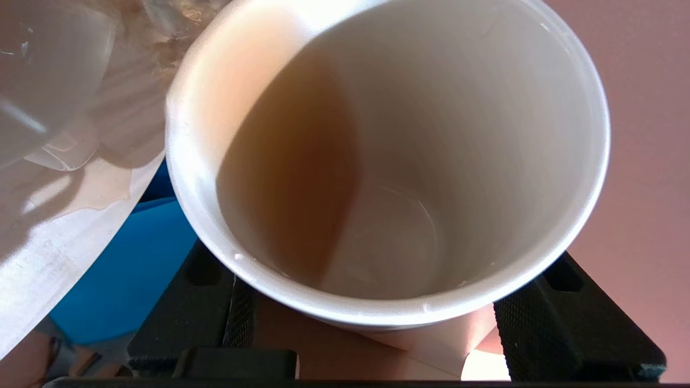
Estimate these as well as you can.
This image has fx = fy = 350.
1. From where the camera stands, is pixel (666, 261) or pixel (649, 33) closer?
Pixel (649, 33).
